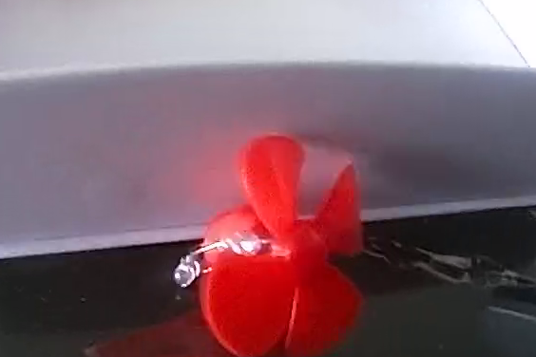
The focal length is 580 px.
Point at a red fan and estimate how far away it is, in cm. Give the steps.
Position in the image: (271, 289)
Edge pixels: (279, 351), (282, 135)
Span in the image = sqrt((282 - 279)^2 + (351 - 135)^2) = 216 px
Real span: about 4.6 cm
Distance from the camera = focal length * real span / span in the image = 580 * 4.6 / 216 = 12.4 cm
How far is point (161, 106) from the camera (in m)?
0.112
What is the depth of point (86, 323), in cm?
13.8
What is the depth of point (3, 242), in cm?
14.1
